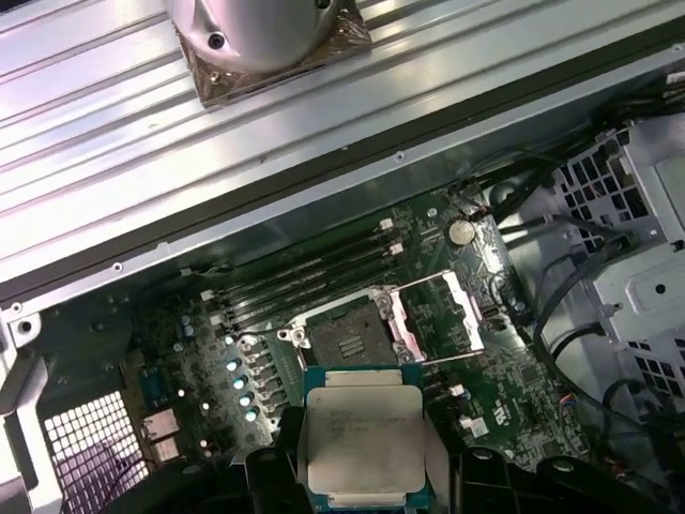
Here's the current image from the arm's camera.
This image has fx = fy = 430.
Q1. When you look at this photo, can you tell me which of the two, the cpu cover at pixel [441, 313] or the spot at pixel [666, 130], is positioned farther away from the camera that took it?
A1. The cpu cover at pixel [441, 313].

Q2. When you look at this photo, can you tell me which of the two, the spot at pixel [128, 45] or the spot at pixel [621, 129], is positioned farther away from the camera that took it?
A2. The spot at pixel [128, 45].

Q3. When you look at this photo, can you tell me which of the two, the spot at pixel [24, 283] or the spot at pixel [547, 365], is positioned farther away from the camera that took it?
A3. The spot at pixel [547, 365].

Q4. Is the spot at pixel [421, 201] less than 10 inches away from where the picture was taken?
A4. Nope.

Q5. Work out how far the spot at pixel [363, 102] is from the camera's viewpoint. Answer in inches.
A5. Around 14.7 inches.

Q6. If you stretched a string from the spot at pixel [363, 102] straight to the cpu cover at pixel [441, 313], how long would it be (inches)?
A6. Around 7.6 inches.

